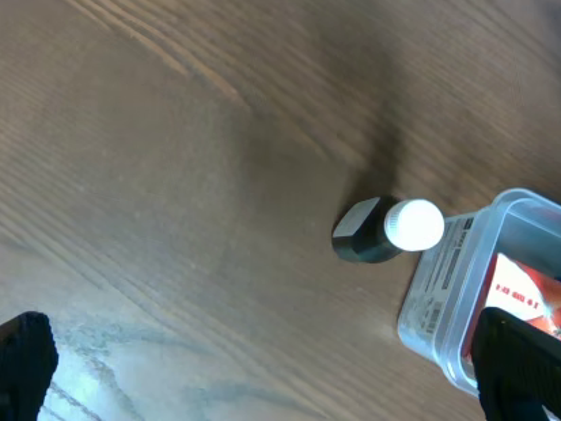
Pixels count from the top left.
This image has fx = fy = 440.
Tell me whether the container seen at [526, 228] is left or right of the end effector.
Right.
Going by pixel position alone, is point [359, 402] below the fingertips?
Yes.
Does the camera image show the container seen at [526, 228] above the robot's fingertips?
Yes.
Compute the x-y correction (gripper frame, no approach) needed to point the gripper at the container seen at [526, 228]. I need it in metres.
Right 0.20 metres, then down 0.10 metres.
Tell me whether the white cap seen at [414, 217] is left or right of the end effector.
Right.
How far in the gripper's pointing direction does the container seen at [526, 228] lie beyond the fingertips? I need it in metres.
Around 0.20 metres.
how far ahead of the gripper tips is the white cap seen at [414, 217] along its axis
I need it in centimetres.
Around 15 centimetres.
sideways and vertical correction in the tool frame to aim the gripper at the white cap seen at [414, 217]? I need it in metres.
Right 0.09 metres, then down 0.06 metres.
